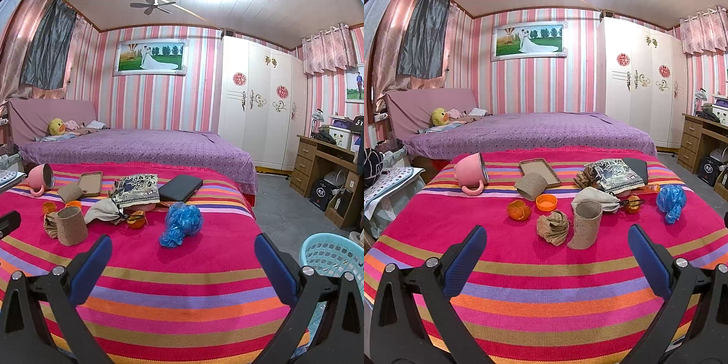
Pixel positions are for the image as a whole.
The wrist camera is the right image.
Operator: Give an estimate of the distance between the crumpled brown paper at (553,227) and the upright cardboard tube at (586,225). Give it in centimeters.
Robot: 4.6
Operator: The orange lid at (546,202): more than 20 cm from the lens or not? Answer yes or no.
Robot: Yes
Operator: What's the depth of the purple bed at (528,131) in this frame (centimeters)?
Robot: 116.1
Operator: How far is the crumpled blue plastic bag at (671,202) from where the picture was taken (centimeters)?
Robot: 24.8
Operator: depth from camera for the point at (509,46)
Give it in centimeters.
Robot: 233.2
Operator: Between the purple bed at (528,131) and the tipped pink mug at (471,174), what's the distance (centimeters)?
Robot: 86.4
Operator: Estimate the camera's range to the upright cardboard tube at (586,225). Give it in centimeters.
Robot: 20.7
